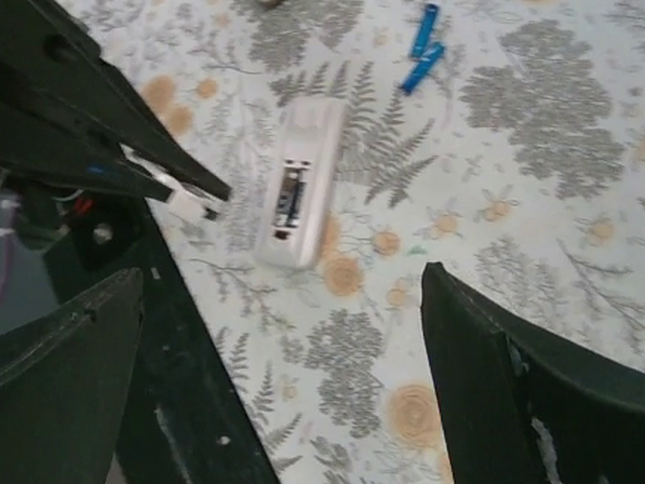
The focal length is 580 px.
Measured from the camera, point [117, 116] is 18.5 centimetres away.
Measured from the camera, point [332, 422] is 40.7 centimetres away.
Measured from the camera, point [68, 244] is 53.6 centimetres away.
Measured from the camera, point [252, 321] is 44.5 centimetres away.
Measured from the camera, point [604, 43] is 38.3 centimetres away.
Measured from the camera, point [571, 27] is 39.3 centimetres away.
